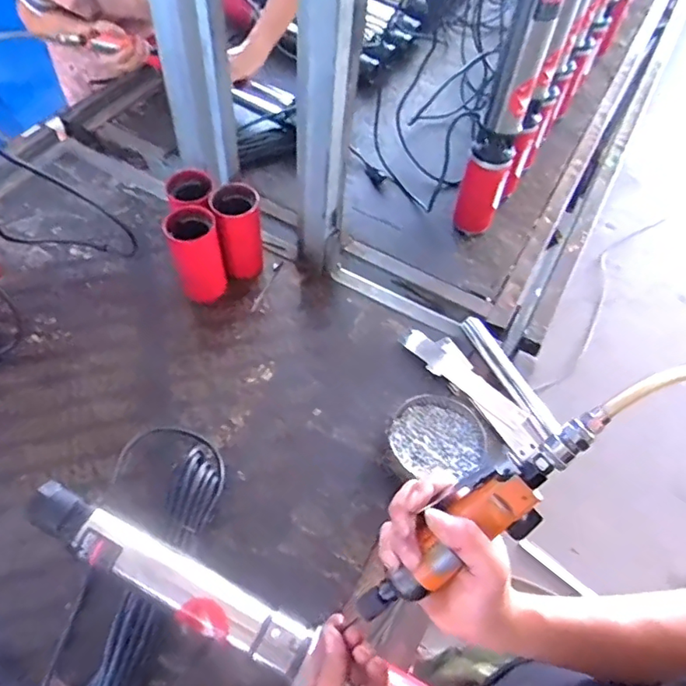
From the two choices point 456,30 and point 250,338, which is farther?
point 456,30

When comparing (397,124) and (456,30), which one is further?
(456,30)

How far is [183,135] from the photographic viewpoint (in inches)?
34.38

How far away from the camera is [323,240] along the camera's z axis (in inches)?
35.76

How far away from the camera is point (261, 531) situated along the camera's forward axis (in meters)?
0.73

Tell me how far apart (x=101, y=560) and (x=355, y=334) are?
0.49 metres

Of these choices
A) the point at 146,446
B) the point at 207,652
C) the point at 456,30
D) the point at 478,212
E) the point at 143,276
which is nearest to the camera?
the point at 207,652

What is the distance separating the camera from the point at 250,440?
0.79 meters

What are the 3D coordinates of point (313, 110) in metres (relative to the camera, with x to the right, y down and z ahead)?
(-0.039, -0.307, 0.706)

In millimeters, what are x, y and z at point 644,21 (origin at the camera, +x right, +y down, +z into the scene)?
(1049, -1120, 1859)

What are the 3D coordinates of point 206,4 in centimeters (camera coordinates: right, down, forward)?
(-20.2, -50.1, 79.0)

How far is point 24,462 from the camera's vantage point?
75.5 centimetres

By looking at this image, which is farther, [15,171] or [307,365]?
[15,171]

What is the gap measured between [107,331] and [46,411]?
160 mm

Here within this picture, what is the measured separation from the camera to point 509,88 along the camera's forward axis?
0.86 metres

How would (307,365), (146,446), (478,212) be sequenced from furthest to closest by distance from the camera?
(478,212) → (307,365) → (146,446)

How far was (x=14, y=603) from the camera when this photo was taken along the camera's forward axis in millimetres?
653

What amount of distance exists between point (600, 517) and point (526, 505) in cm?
156.3

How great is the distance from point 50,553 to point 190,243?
47.6cm

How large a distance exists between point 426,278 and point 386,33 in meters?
0.89

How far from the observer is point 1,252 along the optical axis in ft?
3.13

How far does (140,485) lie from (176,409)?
0.13 meters

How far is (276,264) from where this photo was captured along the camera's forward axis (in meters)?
0.99
